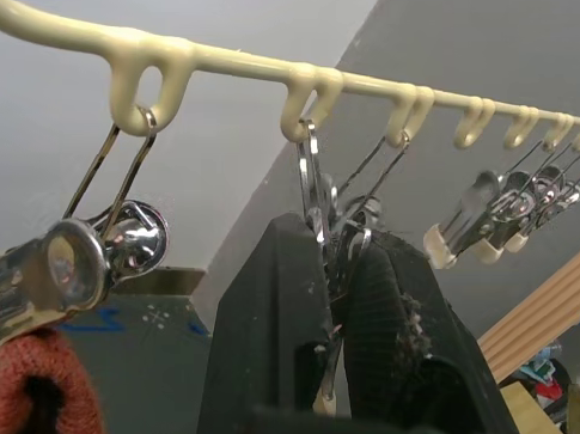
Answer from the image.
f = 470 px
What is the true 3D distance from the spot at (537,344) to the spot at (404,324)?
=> around 51.4 cm
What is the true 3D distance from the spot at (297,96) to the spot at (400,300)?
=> around 5.6 cm
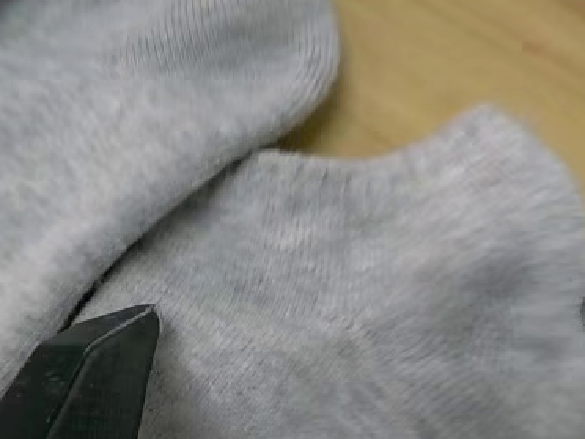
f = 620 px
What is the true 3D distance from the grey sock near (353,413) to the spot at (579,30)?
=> around 11.1 cm
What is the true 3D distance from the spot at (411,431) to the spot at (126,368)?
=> around 4.6 cm
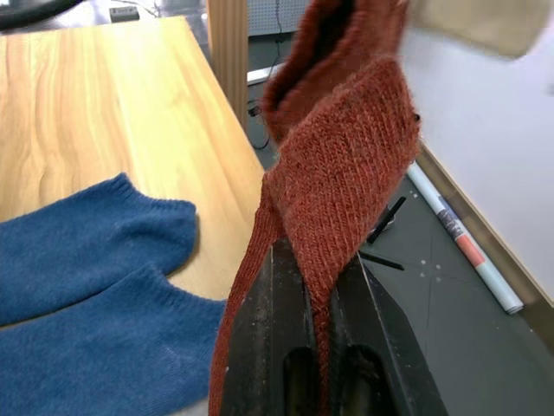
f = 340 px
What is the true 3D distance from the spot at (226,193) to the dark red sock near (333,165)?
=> around 23.4 cm
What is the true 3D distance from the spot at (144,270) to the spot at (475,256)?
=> around 100.6 cm
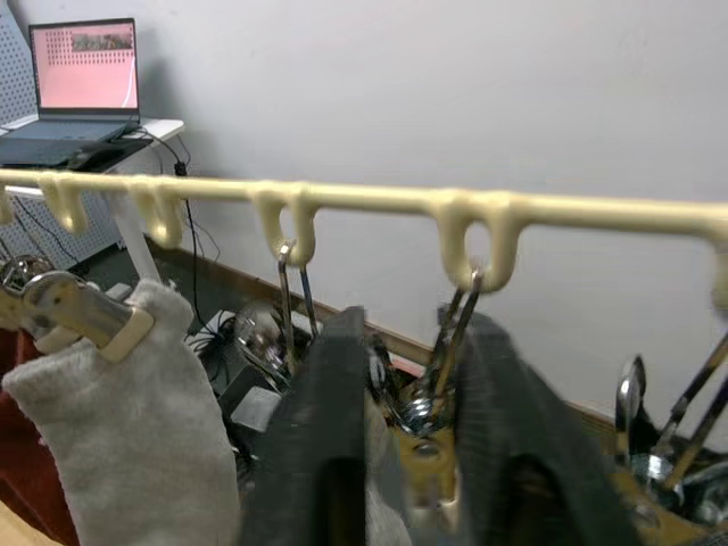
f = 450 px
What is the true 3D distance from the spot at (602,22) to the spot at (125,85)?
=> around 99.7 cm
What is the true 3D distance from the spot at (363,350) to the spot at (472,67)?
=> around 77.7 cm
